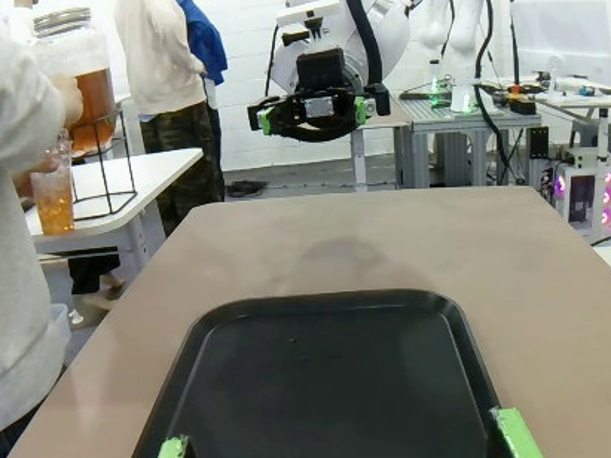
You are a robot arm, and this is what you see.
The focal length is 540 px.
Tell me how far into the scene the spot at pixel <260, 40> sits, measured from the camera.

149.1 inches

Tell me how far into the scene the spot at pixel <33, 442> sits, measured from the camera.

15.4 inches

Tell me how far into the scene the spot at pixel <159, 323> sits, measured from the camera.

22.2 inches

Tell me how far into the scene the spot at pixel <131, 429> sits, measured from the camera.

16.0 inches

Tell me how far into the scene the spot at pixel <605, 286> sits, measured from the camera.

20.8 inches

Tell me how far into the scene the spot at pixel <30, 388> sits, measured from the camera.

21.6 inches

